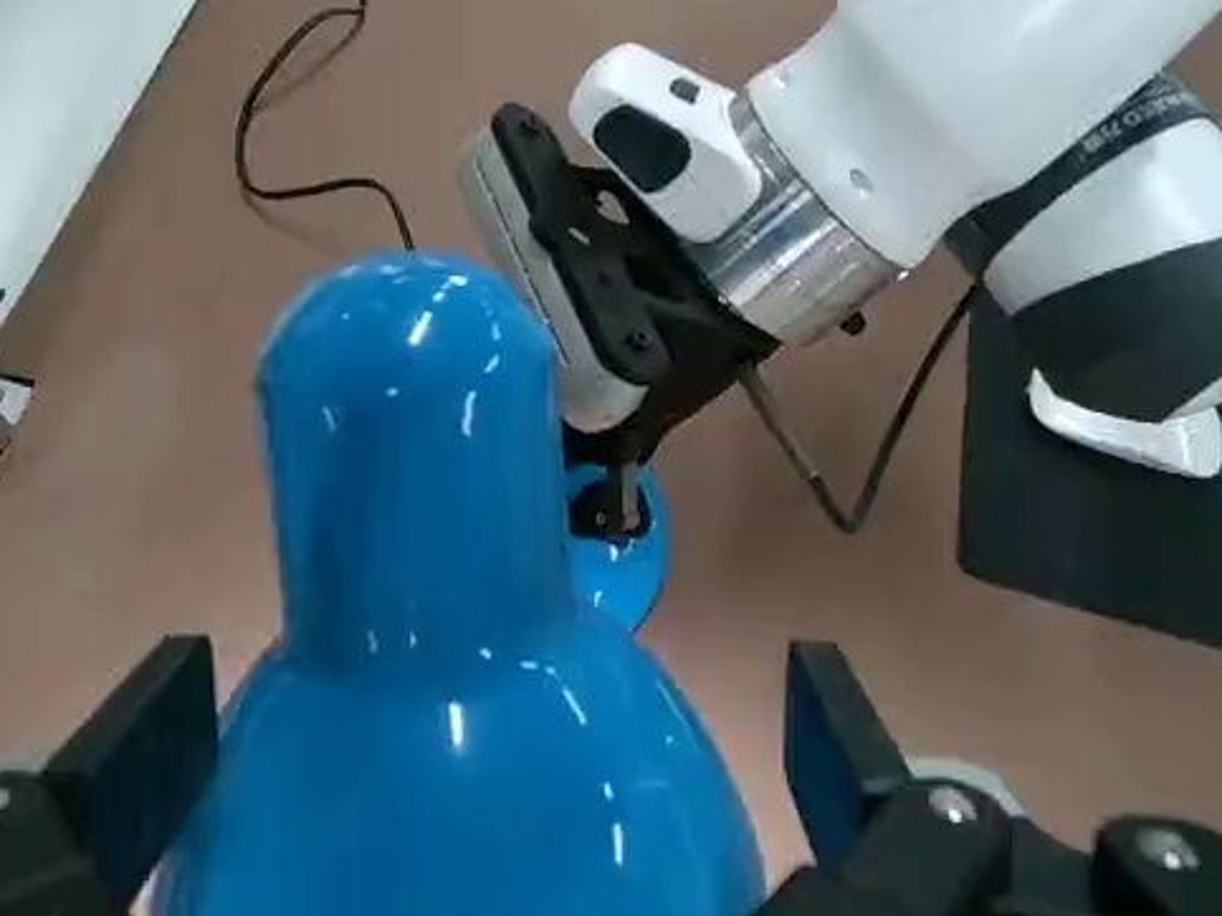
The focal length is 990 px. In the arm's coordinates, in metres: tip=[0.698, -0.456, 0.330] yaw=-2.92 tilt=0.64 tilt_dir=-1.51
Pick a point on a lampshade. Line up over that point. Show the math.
Lampshade: at (469, 732)
Spot straight below the gripper: (506, 656)
Gap right in the image ≈ -0.006 m
Gap up in the image ≈ -0.012 m
Image right, in the arm's axes = (cos(yaw), sin(yaw)) = (cos(-2.92), sin(-2.92)) = (-0.976, -0.220)
Image up, in the arm's axes = (-sin(yaw), cos(yaw)) = (0.220, -0.976)
Move = gap right * image right + gap up * image up = -0.006 * (-0.976, -0.220) + (-0.012) * (0.220, -0.976) = (0.003, 0.013) m
New position = tip + move = (0.698, -0.456) + (0.003, 0.013) = (0.701, -0.443) m
Length of the move = sqrt(0.003^2 + 0.013^2) = 0.013 m
Already lined up (within 0.02 m)? 0.013 < 0.02, so yes
